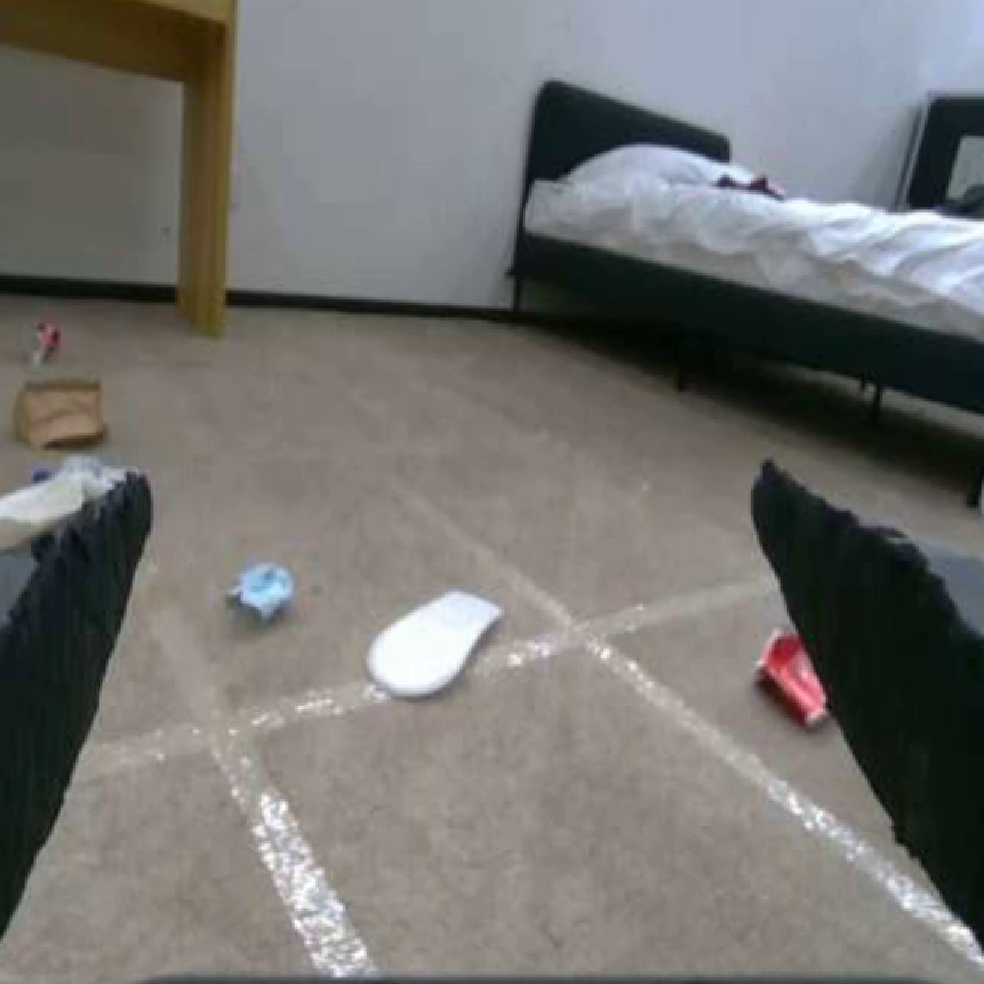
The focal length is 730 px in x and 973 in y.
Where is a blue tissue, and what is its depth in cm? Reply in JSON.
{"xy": [264, 590], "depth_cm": 95.6}
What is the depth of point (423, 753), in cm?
77.2
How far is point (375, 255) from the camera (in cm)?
299.1
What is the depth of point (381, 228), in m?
2.978
